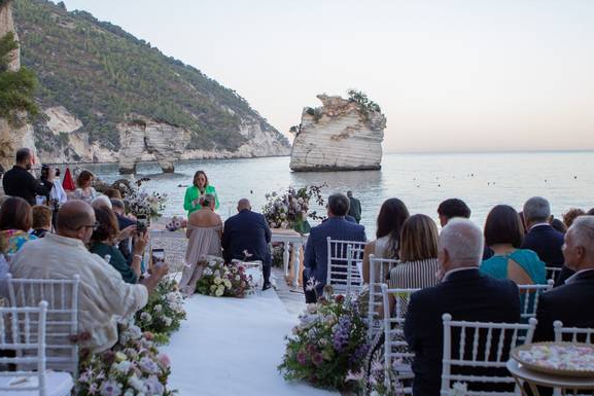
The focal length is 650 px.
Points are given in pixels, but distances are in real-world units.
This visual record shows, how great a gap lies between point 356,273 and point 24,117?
33.1 metres

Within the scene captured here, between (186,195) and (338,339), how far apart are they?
21.9 feet

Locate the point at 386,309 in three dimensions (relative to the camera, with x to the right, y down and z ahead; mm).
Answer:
(475, 596, 3483)

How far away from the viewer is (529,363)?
2.19 meters

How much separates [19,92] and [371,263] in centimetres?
3372

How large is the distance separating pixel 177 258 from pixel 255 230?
4.56 m

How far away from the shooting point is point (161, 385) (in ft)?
12.4

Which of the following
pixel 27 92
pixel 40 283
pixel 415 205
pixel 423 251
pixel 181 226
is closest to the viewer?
pixel 40 283

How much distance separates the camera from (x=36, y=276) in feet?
12.0

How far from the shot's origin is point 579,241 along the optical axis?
321 cm

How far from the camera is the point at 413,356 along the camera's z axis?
11.6ft

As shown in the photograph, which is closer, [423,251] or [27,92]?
[423,251]

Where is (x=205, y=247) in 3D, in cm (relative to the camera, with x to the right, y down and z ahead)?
(-122, 66, 857)

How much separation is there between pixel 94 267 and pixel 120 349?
70 centimetres

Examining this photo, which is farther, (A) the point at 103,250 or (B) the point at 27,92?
(B) the point at 27,92

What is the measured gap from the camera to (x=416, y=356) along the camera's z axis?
321 centimetres

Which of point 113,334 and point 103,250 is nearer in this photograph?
point 113,334

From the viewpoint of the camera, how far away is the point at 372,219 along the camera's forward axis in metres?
35.1

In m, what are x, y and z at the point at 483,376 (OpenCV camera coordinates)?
(0.83, 0.81, 2.94)

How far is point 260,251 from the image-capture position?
8696 mm

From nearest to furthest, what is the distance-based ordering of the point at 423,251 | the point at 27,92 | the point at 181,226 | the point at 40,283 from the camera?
the point at 40,283
the point at 423,251
the point at 181,226
the point at 27,92

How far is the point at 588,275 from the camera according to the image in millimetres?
3207

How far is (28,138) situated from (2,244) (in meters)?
36.9
